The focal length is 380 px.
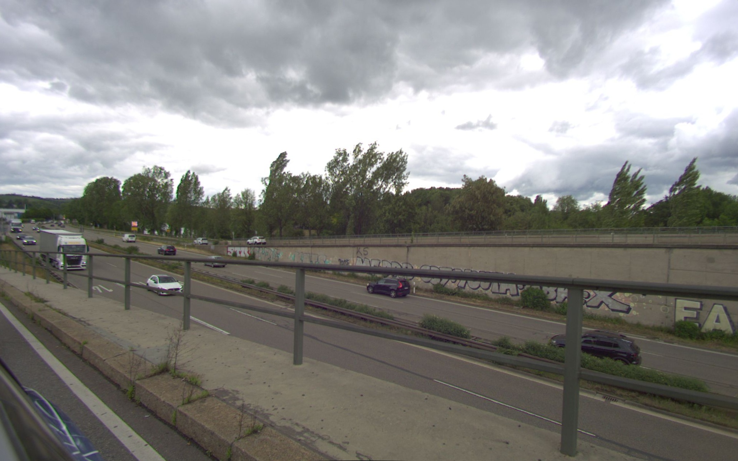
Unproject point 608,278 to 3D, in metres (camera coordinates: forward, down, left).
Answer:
(28.72, 3.58, -18.37)

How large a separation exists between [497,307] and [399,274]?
39.3 ft

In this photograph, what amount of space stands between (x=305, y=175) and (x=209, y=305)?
41.0 meters

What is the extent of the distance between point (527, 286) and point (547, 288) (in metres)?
1.57

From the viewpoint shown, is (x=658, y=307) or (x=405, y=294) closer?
(x=658, y=307)

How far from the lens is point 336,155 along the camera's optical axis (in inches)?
2646

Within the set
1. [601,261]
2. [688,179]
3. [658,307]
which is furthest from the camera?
[688,179]

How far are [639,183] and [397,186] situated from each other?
35.2 metres

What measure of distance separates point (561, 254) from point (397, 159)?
40746 mm

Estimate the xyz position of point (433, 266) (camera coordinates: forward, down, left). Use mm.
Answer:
(38776, 3606, -7073)

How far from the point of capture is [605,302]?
94.5 feet

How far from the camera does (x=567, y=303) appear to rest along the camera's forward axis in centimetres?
3048

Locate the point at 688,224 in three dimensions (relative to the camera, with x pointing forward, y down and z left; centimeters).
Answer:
(3374, -42, -2861)

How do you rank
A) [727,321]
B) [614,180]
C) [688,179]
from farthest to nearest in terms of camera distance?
[614,180] → [688,179] → [727,321]

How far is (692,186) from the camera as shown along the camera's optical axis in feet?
109

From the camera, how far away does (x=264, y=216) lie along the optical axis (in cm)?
7174

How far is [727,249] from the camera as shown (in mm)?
24436

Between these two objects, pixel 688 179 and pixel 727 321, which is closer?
pixel 727 321

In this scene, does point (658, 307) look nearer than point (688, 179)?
Yes

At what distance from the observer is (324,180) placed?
67.4 meters

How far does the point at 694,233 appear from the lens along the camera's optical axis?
3045cm

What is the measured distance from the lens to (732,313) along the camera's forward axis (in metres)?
24.3

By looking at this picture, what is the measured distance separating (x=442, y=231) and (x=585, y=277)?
99.0ft
